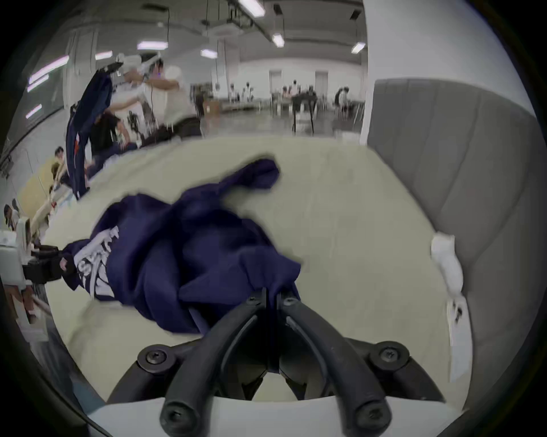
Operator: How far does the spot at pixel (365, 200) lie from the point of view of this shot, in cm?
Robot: About 34.7 centimeters from the camera.
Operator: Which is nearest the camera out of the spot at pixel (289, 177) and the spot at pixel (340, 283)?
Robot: The closer one is the spot at pixel (340, 283).
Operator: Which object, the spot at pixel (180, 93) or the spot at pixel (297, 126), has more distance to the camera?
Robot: the spot at pixel (297, 126)
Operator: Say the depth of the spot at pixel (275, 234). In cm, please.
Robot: Around 27.8 centimeters.
